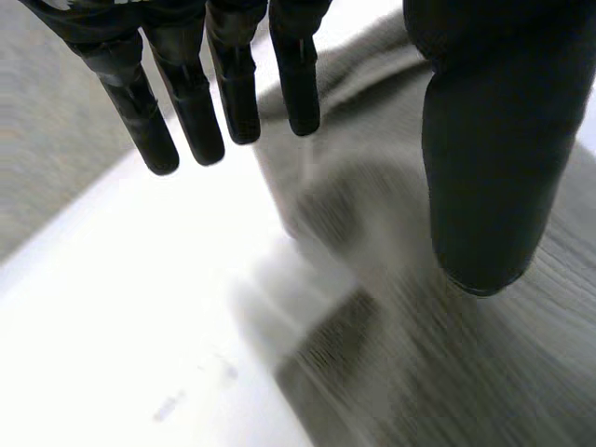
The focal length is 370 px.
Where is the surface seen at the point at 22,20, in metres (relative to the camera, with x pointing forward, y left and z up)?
(0.558, 0.424, 0.316)

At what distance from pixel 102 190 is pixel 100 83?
0.19 m

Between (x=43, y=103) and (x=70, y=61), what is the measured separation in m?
0.08

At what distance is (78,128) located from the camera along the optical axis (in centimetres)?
64.3

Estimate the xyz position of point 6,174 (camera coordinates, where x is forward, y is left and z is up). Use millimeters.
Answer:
(609, 492, 88)

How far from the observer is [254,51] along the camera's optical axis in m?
0.72

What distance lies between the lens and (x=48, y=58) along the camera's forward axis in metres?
0.59

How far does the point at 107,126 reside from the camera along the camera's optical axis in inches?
26.22

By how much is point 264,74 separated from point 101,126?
31.6 cm

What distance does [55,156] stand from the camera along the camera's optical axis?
25.12 inches

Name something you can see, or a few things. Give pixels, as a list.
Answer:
- towel (485,372)

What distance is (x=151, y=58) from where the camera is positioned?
2.185 ft

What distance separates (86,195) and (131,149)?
0.389ft

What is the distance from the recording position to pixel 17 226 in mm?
641

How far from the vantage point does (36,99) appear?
59.8 centimetres
